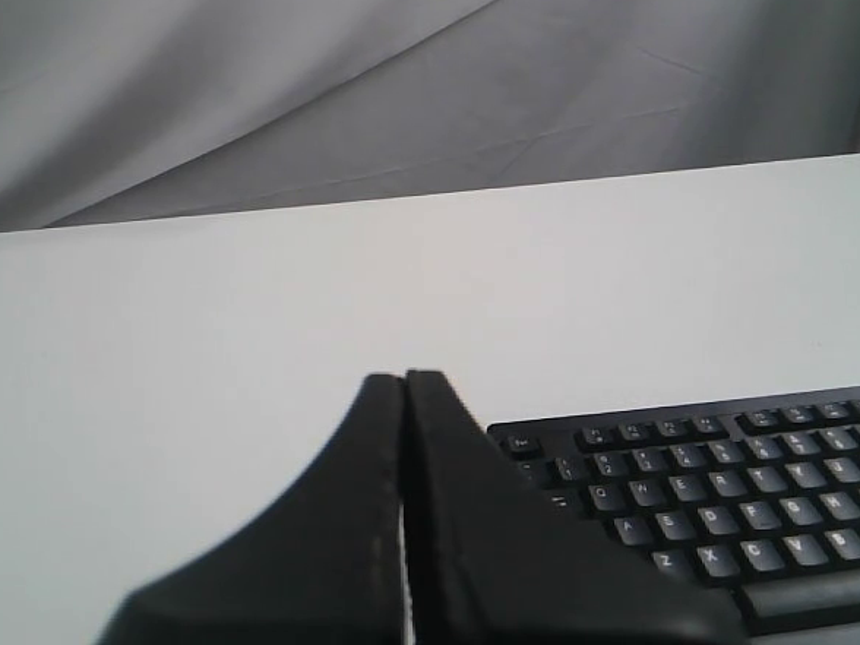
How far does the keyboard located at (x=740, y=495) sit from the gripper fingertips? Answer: I'd put it at 26.9cm.
